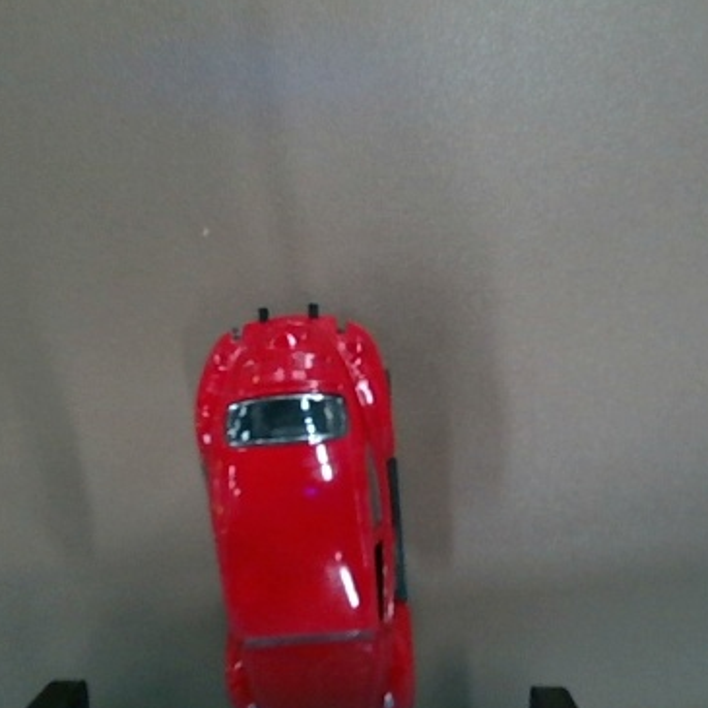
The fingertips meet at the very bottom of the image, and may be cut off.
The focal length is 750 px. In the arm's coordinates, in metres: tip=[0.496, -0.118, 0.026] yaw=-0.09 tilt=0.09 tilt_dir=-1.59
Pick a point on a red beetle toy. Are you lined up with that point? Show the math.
Red beetle toy: pixel (307, 553)
Where the gripper would land: (316, 702)
Error right in the picture ≈ 0.000 m
Error up in the picture ≈ 0.040 m
Picture right, in the arm's axes = (cos(yaw), sin(yaw)) = (cos(-0.09), sin(-0.09)) = (0.996, -0.090)
Picture up, in the arm's axes = (-sin(yaw), cos(yaw)) = (0.090, 0.996)
Move = error right × picture right + error up × picture up = 0.000 × (0.996, -0.090) + 0.040 × (0.090, 0.996) = (0.004, 0.040) m
New position = tip + move = (0.496, -0.118) + (0.004, 0.040) = (0.500, -0.078) m
Length of the move = √(0.004² + 0.040²) = 0.040 m
Lined up (within 0.02 m)? 0.040 ≥ 0.02, so no
